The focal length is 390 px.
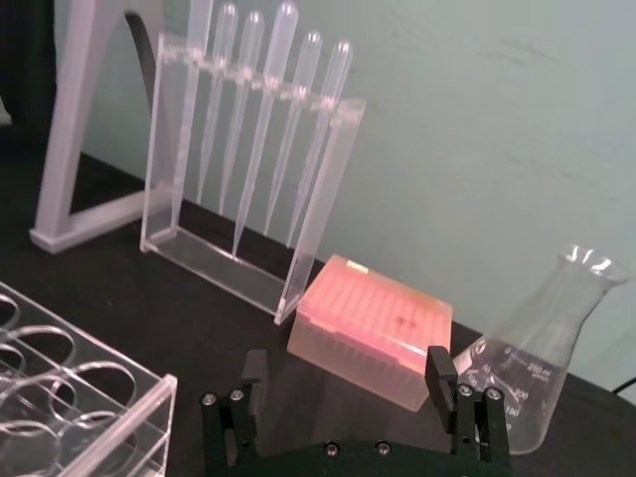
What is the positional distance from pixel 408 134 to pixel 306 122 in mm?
181

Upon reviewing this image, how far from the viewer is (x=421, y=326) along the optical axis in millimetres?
289

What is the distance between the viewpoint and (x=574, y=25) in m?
0.515

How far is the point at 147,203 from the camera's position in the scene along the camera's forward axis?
35.0 cm

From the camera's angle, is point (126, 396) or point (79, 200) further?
point (79, 200)

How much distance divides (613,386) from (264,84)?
78.9 centimetres

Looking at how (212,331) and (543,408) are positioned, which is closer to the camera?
(543,408)

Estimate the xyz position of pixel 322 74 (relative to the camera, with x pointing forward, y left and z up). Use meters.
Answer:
(0.659, -0.009, 0.279)

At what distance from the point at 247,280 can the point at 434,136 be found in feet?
1.379

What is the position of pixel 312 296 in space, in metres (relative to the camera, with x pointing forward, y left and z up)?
(0.290, 0.004, -0.042)

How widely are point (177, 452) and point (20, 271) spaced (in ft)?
0.674

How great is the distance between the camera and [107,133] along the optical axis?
34.03 inches

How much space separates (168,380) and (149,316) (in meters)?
0.161

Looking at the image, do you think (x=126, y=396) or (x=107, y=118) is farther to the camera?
(x=107, y=118)

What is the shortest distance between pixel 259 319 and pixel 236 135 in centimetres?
15.5

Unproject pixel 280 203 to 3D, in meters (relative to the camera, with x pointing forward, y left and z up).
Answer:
(0.781, 0.073, 0.072)

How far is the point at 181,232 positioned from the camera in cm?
39.9

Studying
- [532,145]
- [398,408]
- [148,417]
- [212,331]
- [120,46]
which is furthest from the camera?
[120,46]

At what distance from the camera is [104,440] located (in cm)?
13.6

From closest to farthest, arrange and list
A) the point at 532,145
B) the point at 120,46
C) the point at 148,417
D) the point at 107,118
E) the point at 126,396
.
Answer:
the point at 148,417, the point at 126,396, the point at 532,145, the point at 120,46, the point at 107,118

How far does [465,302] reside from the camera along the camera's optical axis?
0.730 metres

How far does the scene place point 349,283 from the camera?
0.317 m

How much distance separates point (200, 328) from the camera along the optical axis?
31.1cm
